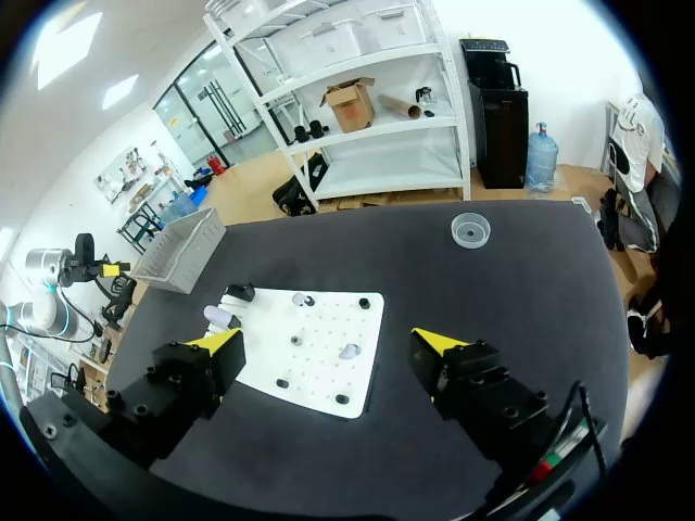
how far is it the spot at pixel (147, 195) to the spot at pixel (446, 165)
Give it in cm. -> 421 centimeters
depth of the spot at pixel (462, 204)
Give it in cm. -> 34 centimeters
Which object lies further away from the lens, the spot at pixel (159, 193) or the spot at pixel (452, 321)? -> The spot at pixel (159, 193)
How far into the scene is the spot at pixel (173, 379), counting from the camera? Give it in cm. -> 5 centimeters
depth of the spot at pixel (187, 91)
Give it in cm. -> 252 centimeters
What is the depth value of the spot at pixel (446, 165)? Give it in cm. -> 136 centimeters
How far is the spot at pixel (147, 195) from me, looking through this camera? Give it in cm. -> 283 centimeters
